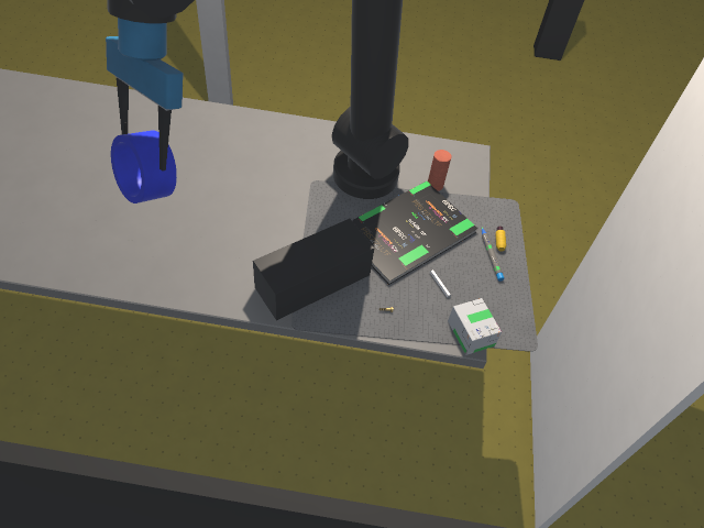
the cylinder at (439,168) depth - 127.1 centimeters
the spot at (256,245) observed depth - 120.0 centimeters
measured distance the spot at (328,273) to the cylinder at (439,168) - 35.0 centimeters
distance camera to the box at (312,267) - 107.6 centimeters
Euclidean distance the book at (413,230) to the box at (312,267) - 25.2 centimeters
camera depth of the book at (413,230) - 123.3 centimeters
